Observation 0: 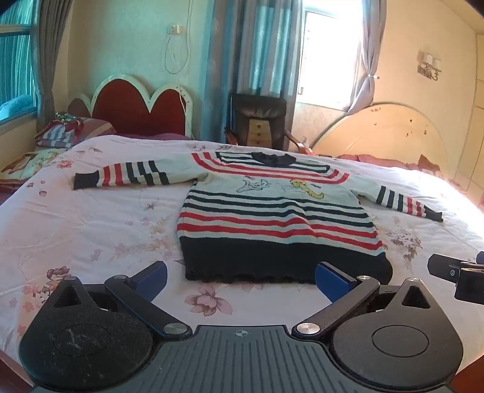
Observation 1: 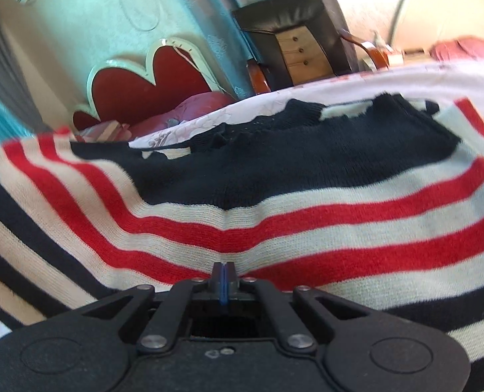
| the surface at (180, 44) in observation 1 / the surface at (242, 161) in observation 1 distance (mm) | 1416 |
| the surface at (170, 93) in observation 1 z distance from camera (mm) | 1504 |
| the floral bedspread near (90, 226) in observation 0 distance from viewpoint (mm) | 370 |
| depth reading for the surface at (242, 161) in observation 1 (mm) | 233 |
